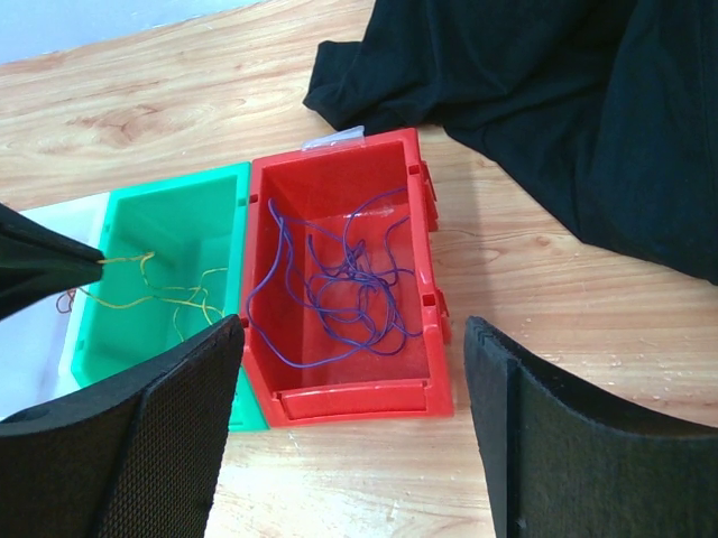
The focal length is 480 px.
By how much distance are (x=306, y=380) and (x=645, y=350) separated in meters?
0.23

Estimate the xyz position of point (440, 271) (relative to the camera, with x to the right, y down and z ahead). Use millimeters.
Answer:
(61, 2, 356)

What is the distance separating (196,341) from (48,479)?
5.9 cm

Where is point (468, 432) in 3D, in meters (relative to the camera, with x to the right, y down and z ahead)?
(0.070, 0.104, 0.307)

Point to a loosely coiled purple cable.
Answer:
(351, 291)

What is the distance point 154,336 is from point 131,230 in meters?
0.09

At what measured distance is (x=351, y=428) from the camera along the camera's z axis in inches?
12.97

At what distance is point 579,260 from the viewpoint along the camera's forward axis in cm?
32.9

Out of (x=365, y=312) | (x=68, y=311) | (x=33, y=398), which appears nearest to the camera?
(x=365, y=312)

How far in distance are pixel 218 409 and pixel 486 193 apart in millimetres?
296

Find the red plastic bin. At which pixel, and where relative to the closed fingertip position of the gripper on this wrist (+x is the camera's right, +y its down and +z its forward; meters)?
(340, 179), offset (-0.012, -0.084, 0.204)

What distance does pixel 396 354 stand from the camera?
0.34 m

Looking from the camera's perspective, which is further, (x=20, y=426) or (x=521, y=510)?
(x=521, y=510)

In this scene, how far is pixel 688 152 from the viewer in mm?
257

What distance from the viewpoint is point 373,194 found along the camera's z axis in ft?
1.22

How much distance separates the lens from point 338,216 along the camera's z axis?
397 mm

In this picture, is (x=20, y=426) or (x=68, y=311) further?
(x=68, y=311)

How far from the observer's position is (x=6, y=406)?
1.273 ft

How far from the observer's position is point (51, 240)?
0.25 m
